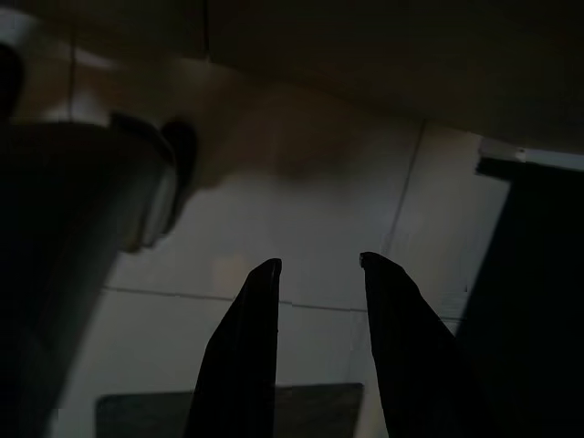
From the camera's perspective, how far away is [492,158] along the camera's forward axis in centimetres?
74.2

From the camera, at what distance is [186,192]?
2.067ft

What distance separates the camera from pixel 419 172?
28.23 inches

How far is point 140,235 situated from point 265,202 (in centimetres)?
42.9

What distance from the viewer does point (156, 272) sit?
656mm

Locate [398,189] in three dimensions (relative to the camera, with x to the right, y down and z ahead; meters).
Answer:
(0.204, -0.044, 0.719)

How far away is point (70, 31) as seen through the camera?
52.9cm

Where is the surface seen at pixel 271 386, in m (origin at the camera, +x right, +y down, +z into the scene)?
(-0.004, 0.033, 0.071)

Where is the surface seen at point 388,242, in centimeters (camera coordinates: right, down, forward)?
(19.3, 6.1, 75.3)

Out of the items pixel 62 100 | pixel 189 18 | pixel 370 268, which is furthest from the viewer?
pixel 62 100

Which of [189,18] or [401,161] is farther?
[401,161]

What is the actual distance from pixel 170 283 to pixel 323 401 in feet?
1.436

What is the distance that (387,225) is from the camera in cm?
73.9

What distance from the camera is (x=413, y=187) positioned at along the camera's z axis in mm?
725

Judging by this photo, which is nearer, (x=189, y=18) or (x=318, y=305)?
(x=189, y=18)

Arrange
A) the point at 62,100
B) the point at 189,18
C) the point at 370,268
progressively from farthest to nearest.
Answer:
the point at 62,100 → the point at 189,18 → the point at 370,268

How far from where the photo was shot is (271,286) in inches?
3.57

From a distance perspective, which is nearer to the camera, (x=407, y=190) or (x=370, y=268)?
(x=370, y=268)

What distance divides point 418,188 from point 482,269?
26.0 cm

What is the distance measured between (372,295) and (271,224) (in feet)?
1.937

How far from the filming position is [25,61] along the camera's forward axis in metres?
0.526

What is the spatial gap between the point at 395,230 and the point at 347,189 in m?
0.141

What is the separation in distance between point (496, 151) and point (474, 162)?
84 millimetres
